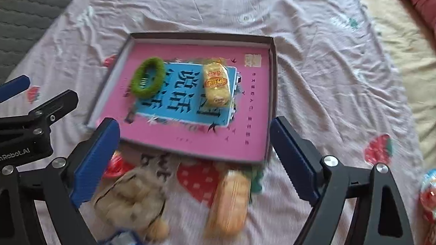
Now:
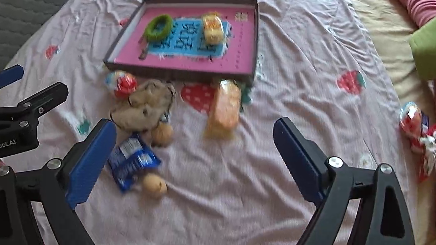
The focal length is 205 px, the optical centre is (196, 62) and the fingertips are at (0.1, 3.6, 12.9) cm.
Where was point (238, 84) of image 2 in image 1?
[248, 174]
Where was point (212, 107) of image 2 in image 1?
[215, 202]
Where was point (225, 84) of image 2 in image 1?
[231, 178]
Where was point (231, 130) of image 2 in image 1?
[236, 233]
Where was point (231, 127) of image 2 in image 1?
[236, 231]
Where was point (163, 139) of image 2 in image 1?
[157, 235]
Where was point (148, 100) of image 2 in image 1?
[137, 193]
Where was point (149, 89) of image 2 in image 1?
[138, 180]
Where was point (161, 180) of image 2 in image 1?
out of view
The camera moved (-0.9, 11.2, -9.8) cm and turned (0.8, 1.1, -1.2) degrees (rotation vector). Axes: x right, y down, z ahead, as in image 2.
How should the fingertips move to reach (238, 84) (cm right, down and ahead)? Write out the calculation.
In image 1: (248, 174)
Lens distortion: too large to triangulate
Depth ≈ 32.3 cm
Right of the camera ≈ 6.9 cm
Down from the camera ≈ 3.5 cm
From the fingertips = (right, down, depth) − fingertips = (6.9, 3.5, 32.3) − (0.1, 3.6, 12.9) = (6.8, -0.1, 19.4) cm
If I closed now, would that point be between the fingertips? no
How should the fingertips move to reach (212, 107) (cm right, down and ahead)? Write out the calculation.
In image 1: (215, 202)
Lens distortion: too large to triangulate
Depth ≈ 30.1 cm
Right of the camera ≈ 2.5 cm
Down from the camera ≈ 6.7 cm
From the fingertips = (right, down, depth) − fingertips = (2.5, 6.7, 30.1) − (0.1, 3.6, 12.9) = (2.4, 3.1, 17.2) cm
If I closed now, would that point be between the fingertips? no
